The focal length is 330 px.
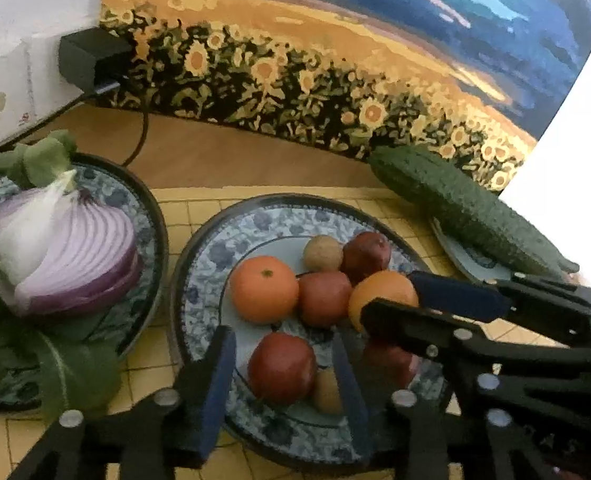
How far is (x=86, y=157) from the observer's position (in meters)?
0.185

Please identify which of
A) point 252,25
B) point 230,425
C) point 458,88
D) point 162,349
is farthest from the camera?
point 458,88

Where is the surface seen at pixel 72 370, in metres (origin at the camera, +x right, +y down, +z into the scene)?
(-0.087, 0.051, 0.096)

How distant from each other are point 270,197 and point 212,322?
94 mm

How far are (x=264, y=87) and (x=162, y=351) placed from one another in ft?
0.786

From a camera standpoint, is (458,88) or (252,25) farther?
(458,88)

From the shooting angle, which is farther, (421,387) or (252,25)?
(252,25)

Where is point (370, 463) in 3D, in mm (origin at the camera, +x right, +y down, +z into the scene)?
(18, 52, 60)

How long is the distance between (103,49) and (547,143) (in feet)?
1.610

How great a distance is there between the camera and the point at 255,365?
0.132 metres

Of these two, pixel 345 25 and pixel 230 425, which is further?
pixel 345 25

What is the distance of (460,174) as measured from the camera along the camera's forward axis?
27.7 cm

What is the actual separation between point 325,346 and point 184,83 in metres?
0.257

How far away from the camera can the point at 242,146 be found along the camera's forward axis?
0.290 meters

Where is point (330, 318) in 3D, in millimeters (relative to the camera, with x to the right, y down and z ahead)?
(19, 41, 166)

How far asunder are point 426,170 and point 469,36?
148 mm

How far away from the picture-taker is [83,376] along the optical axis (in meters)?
0.099

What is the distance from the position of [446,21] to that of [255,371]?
0.313m

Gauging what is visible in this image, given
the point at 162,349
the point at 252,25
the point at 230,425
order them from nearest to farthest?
the point at 230,425 → the point at 162,349 → the point at 252,25

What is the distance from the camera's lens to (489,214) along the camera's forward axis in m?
0.251

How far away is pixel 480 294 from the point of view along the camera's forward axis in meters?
0.138

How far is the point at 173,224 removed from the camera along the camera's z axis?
0.198 m

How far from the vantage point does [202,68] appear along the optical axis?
0.843ft
